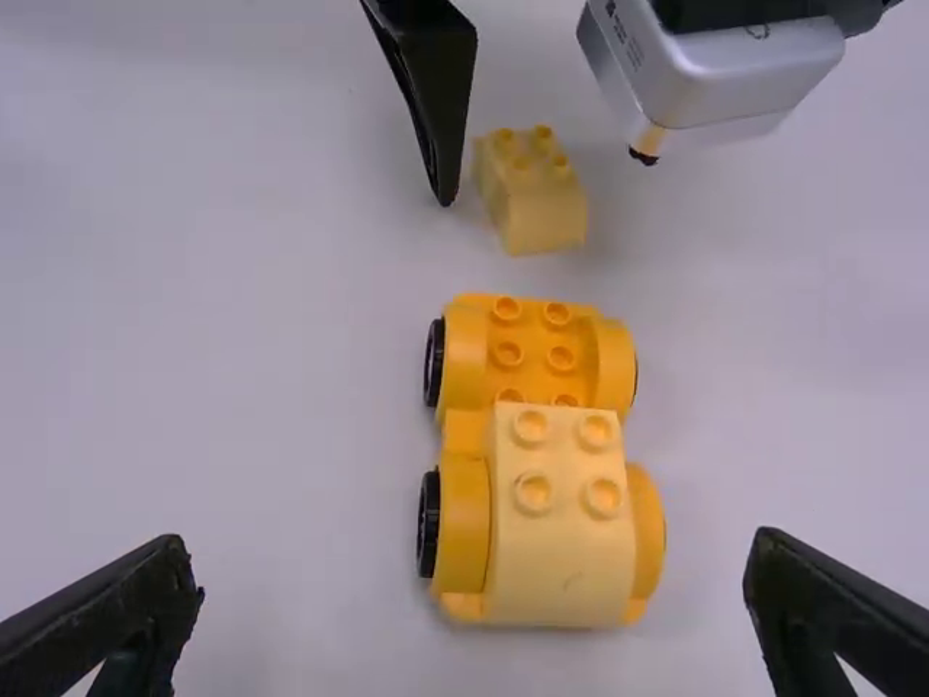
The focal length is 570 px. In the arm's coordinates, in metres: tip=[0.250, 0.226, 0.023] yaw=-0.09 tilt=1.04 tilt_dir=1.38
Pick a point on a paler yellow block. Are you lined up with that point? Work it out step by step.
Paler yellow block: pixel (559, 558)
Spot straight below the gripper: (436, 612)
Error right in the picture ≈ 0.024 m
Error up in the picture ≈ 0.008 m
Picture right, in the arm's axes = (cos(yaw), sin(yaw)) = (cos(-0.09), sin(-0.09)) = (0.996, -0.090)
Picture up, in the arm's axes = (-sin(yaw), cos(yaw)) = (0.090, 0.996)
Move = error right · picture right + error up · picture up = 0.024 · (0.996, -0.090) + 0.008 · (0.090, 0.996) = (0.025, 0.006) m
Goal = tip + move = (0.250, 0.226) + (0.025, 0.006) = (0.275, 0.232) m
Distance to move = √(0.025² + 0.006²) = 0.026 m
Lined up (within 0.02 m)? 0.026 ≥ 0.02, so no
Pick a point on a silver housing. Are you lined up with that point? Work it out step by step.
Silver housing: pixel (711, 74)
Spot straight below the gripper: (436, 612)
Error right in the picture ≈ 0.042 m
Error up in the picture ≈ 0.084 m
Picture right, in the arm's axes = (cos(yaw), sin(yaw)) = (cos(-0.09), sin(-0.09)) = (0.996, -0.090)
Picture up, in the arm's axes = (-sin(yaw), cos(yaw)) = (0.090, 0.996)
Move = error right · picture right + error up · picture up = 0.042 · (0.996, -0.090) + 0.084 · (0.090, 0.996) = (0.049, 0.080) m
Goal = tip + move = (0.250, 0.226) + (0.049, 0.080) = (0.299, 0.306) m
Distance to move = √(0.049² + 0.080²) = 0.094 m
Lined up (within 0.02 m)? 0.094 ≥ 0.02, so no
